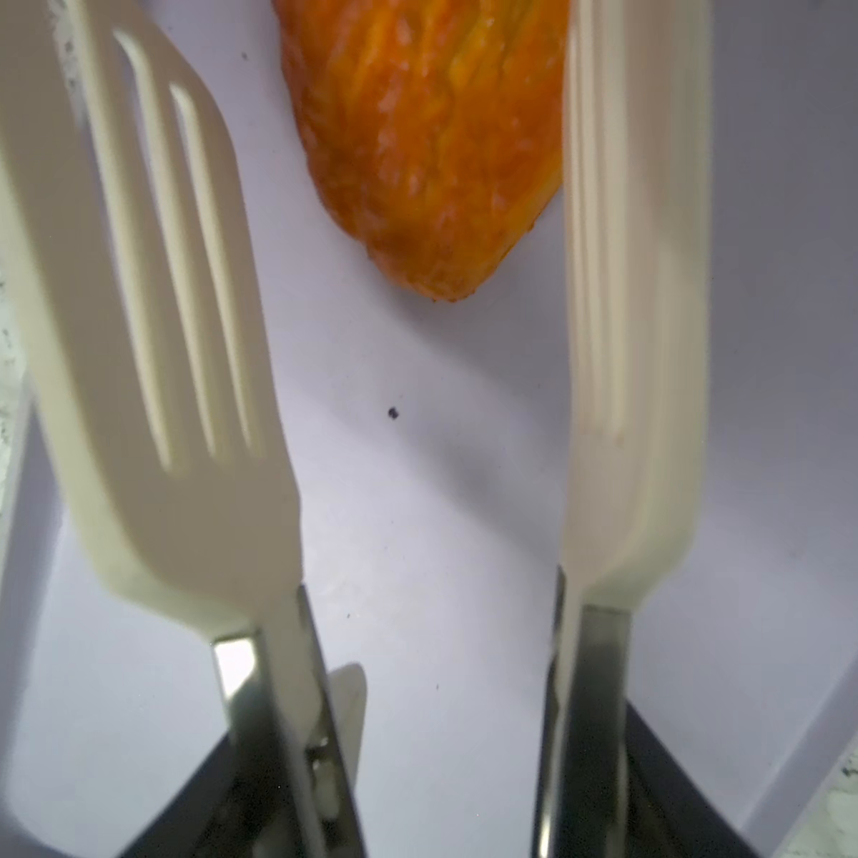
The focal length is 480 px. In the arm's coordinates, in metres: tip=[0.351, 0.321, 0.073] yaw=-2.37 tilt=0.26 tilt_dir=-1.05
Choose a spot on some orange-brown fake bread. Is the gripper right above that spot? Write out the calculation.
Orange-brown fake bread: pixel (423, 84)
Going straight down, the gripper lands at: (426, 547)
Gap right in the picture: about -0.002 m
Gap up in the picture: about 0.105 m
Picture right, in the arm's axes = (cos(yaw), sin(yaw)) = (cos(-2.37), sin(-2.37)) = (-0.717, -0.697)
Picture up, in the arm's axes = (-sin(yaw), cos(yaw)) = (0.697, -0.717)
Move = gap right * picture right + gap up * picture up = -0.002 * (-0.717, -0.697) + 0.105 * (0.697, -0.717) = (0.075, -0.074) m
Goal = tip + move = (0.351, 0.321) + (0.075, -0.074) = (0.426, 0.247) m
Distance to move = sqrt(0.075^2 + (-0.074)^2) = 0.105 m
Lined up (within 0.02 m)? 0.105 >= 0.02, so no
